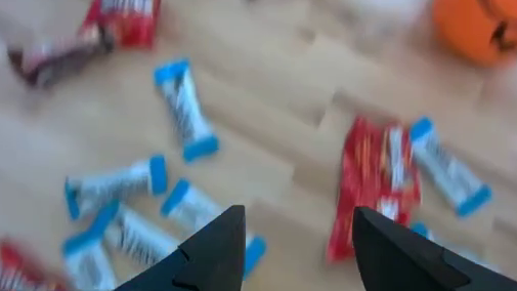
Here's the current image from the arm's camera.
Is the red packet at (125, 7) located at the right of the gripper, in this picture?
no
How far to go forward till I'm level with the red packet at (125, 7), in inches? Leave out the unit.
9.9
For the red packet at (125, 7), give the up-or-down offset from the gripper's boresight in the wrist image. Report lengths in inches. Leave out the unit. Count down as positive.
-3.5
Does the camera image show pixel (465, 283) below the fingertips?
yes
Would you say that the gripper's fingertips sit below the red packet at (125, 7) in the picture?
yes
